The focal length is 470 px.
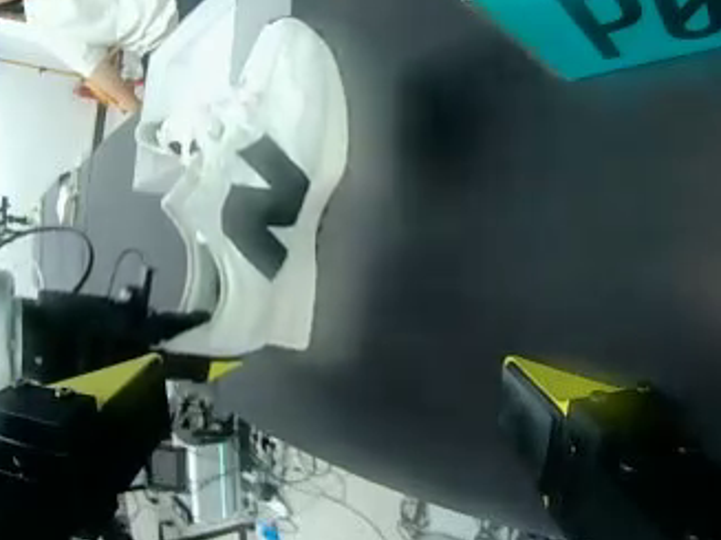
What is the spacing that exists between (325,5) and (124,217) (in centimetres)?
90.4

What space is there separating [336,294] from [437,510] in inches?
40.25

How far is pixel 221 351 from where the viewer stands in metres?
0.37

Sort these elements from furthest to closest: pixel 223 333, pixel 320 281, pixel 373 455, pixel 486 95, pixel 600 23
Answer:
pixel 320 281 → pixel 373 455 → pixel 486 95 → pixel 223 333 → pixel 600 23

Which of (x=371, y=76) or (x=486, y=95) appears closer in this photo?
(x=486, y=95)

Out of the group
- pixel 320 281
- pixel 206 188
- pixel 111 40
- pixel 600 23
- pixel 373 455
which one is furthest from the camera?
pixel 111 40

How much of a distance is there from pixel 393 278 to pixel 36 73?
17.196 feet

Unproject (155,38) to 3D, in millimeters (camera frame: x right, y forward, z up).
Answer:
(-692, 1314, 758)

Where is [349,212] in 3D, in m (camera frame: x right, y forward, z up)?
(-0.013, 0.533, 0.066)

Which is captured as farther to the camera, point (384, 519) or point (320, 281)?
point (384, 519)

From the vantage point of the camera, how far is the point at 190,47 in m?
0.76

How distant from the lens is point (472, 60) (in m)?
0.41

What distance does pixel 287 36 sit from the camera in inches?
13.16

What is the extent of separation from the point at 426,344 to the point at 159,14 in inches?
54.65

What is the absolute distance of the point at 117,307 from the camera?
31.6 centimetres

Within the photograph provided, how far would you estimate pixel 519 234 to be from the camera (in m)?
0.38

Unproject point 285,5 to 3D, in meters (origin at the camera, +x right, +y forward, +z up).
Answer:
(-0.112, 0.615, 0.395)

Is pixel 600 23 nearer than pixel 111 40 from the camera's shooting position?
Yes

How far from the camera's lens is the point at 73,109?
421.4cm

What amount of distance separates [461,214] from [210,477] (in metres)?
1.98

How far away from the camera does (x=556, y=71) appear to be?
1.064 ft

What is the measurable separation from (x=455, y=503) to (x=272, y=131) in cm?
39.0

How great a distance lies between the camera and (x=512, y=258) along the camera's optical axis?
0.39m
